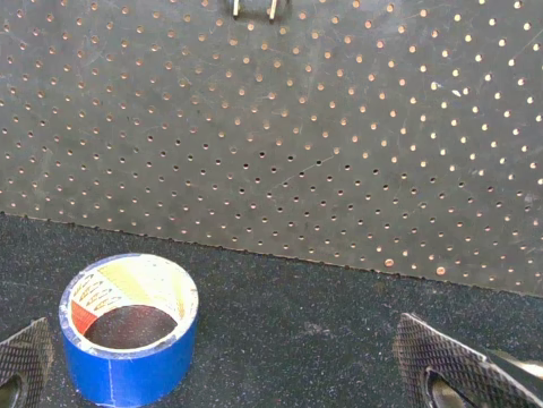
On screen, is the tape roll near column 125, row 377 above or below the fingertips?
below
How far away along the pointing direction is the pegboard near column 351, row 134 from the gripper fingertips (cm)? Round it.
about 24 centimetres
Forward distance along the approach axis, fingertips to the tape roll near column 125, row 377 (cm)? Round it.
about 7 centimetres
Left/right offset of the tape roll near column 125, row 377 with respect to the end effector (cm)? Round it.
6 centimetres left
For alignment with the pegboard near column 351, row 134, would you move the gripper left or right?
right
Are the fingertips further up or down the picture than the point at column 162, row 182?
down
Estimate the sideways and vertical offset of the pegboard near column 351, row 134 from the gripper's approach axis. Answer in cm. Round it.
10 centimetres right, then 2 centimetres down
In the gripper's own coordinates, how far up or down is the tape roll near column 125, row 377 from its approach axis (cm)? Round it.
11 centimetres down
